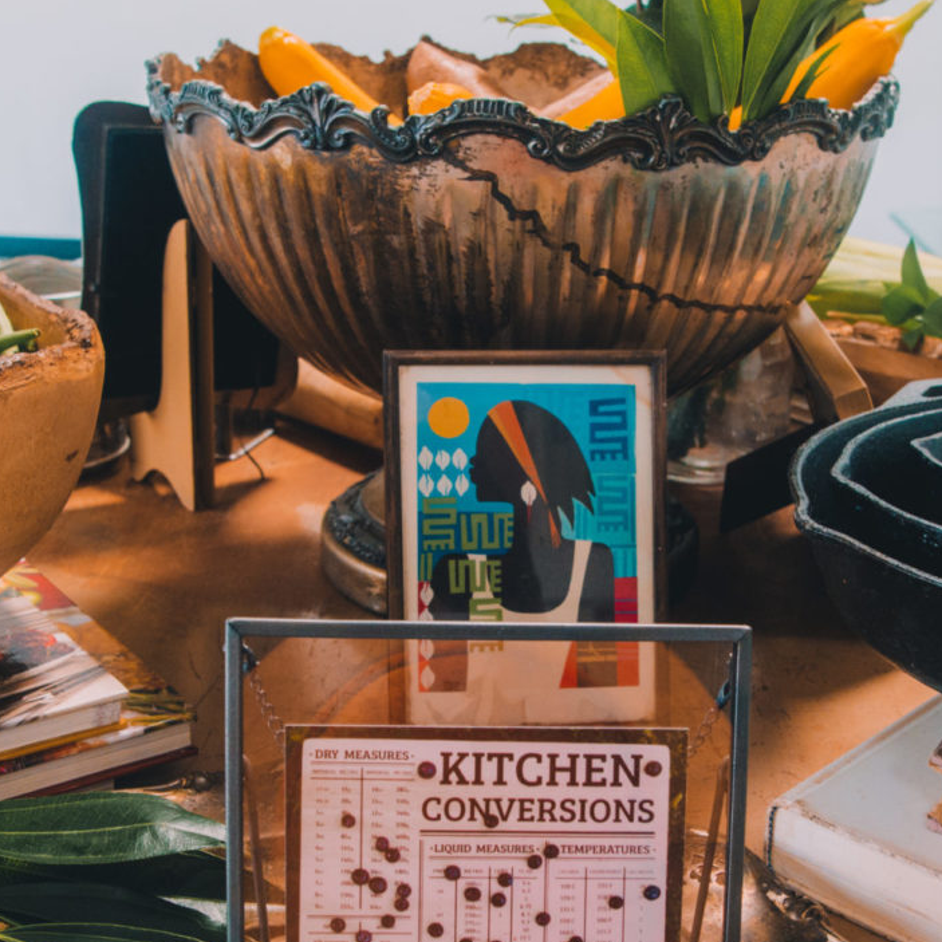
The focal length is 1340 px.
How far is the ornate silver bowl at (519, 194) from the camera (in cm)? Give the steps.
Edge pixels: (145, 86), (888, 129)
Actual size ≈ 34.0 cm
Size in the image = √((888 − 145)² + (129 − 86)²) = 744 px
Depth = focal length × actual size / size in the image = 1340 × 34.0 / 744 = 61.2 cm
